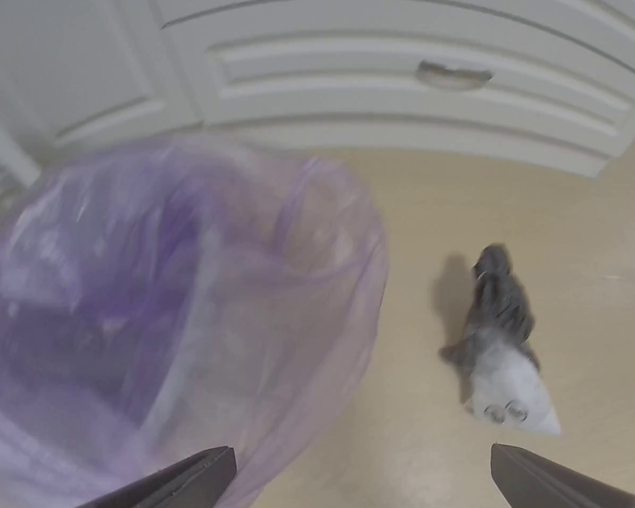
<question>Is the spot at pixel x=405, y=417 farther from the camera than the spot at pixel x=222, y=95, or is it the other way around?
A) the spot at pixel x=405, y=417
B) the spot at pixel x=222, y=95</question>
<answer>B</answer>
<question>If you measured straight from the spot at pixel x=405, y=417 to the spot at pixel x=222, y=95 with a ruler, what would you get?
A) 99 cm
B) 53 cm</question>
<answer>B</answer>
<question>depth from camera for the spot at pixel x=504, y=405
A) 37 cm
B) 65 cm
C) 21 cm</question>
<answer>C</answer>
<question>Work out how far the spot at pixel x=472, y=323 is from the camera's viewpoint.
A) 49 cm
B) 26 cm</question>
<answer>B</answer>
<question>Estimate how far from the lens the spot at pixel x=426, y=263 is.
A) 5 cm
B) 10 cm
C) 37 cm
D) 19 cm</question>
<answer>C</answer>
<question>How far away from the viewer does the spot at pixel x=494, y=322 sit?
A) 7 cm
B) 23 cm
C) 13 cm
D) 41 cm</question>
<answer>B</answer>
